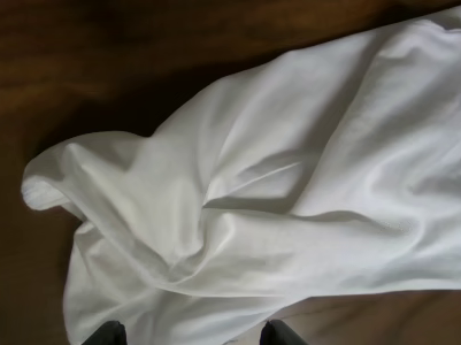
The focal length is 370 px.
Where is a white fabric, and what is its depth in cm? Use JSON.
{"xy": [315, 184], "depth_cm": 19.5}
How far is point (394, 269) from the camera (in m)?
0.214
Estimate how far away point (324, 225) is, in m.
0.200
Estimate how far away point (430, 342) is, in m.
0.263
